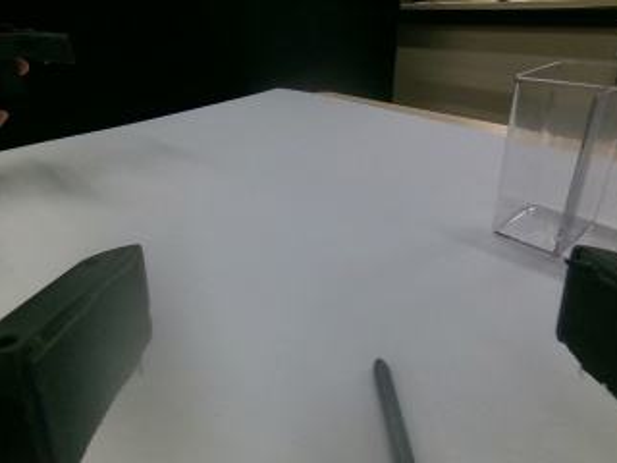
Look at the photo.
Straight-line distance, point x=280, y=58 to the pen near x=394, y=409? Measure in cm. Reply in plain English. A string stretched from point x=280, y=58 to the pen near x=394, y=409 would measure 111.8 centimeters.
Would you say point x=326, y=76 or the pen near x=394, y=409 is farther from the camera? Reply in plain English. In terms of distance to the camera, between point x=326, y=76 and the pen near x=394, y=409 the larger belongs to point x=326, y=76.
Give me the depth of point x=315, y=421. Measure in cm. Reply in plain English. Point x=315, y=421 is at a depth of 16.6 centimeters.
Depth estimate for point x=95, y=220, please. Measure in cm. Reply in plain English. From the lens, point x=95, y=220 is about 33.5 centimeters away.
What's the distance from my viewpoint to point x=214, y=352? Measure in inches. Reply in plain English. From the viewpoint of this photo, point x=214, y=352 is 8.0 inches away.
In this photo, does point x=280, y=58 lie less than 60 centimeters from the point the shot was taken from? no
